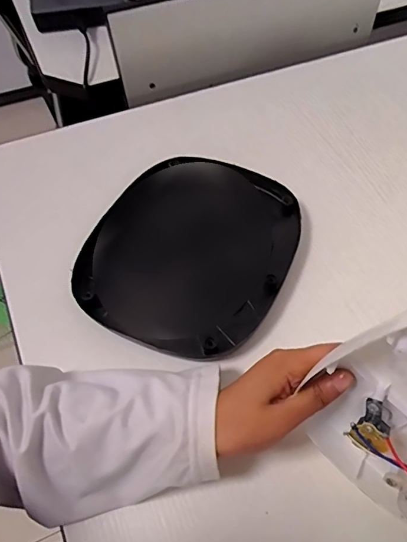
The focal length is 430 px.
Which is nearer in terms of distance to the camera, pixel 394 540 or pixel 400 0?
pixel 394 540

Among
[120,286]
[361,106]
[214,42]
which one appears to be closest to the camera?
[120,286]

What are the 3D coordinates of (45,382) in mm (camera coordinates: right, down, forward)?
(-117, 84, 327)

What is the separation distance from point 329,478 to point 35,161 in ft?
1.634

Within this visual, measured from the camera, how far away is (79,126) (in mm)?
566

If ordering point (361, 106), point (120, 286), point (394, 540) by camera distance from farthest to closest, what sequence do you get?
point (361, 106), point (120, 286), point (394, 540)

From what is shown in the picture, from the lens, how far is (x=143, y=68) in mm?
591

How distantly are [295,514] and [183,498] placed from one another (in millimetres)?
85

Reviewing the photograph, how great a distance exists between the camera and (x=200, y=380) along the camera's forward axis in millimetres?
314

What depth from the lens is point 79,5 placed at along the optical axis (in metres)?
0.664

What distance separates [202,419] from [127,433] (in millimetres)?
53

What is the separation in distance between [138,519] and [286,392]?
0.498 ft

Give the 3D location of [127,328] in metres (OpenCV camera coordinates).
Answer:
(-0.068, 0.053, 0.396)

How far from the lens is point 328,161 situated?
1.654 feet

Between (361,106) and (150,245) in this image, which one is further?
(361,106)

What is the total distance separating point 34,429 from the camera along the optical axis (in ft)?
0.957

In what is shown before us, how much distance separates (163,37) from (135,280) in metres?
0.333

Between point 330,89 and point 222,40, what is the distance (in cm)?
16.7

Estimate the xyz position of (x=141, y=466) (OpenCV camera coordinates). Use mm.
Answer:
(-43, 136, 294)

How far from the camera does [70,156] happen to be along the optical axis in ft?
1.946

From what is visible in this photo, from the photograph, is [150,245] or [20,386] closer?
[20,386]

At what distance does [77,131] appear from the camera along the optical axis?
564mm

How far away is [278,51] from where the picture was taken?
2.188 ft
